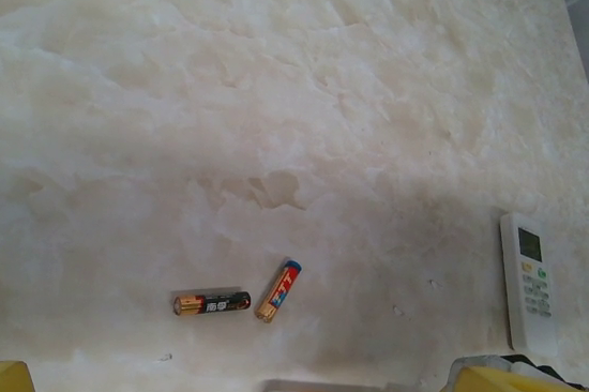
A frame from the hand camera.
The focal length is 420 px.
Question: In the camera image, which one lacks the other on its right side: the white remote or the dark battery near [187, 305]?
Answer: the white remote

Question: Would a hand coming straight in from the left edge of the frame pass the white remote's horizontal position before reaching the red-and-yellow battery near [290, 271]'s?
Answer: no

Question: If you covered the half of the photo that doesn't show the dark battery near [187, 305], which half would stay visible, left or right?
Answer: left

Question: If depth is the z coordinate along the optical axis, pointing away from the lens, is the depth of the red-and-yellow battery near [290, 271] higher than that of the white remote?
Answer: no

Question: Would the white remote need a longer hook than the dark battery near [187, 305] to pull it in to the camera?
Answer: yes

